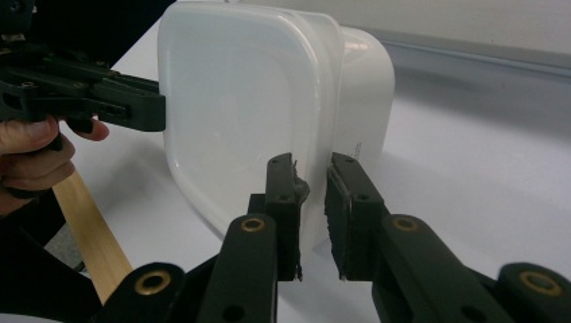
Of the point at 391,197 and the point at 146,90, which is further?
the point at 146,90

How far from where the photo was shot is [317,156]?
0.099 metres

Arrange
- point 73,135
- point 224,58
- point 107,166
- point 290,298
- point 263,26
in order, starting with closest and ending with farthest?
point 263,26, point 224,58, point 290,298, point 107,166, point 73,135

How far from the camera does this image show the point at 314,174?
10.1 centimetres

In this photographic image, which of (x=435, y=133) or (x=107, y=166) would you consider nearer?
(x=435, y=133)

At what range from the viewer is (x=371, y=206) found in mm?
72

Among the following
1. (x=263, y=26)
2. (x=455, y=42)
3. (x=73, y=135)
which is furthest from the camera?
(x=73, y=135)

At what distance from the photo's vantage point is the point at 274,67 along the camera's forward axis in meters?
0.108

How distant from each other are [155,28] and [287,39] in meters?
0.442

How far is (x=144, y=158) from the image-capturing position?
294 millimetres

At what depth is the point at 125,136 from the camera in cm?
32.8

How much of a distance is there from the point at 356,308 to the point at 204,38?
0.162 metres

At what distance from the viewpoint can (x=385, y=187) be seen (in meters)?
0.176

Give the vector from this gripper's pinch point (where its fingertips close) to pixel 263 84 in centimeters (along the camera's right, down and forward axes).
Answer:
(-1.8, -3.8, 0.8)

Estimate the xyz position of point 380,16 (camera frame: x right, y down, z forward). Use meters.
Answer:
(0.075, -0.113, 0.229)

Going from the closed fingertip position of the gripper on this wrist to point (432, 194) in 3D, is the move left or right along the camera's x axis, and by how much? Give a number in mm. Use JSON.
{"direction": "right", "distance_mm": 74}

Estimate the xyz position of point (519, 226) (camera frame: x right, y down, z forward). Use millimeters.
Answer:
(113, 32, 140)

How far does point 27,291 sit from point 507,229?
0.533m

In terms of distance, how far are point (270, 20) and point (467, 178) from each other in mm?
134

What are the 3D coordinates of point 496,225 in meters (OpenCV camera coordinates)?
(0.105, 0.032, 0.144)

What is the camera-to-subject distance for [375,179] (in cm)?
18.2

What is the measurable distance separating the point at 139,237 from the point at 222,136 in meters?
0.138

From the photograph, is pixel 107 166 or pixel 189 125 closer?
pixel 189 125

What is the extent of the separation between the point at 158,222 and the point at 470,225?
0.222m

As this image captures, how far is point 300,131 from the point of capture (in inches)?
4.00

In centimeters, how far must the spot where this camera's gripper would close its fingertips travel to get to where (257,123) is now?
4.0

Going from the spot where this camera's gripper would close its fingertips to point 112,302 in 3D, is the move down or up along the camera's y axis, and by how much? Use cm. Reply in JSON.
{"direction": "down", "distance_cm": 1.7}
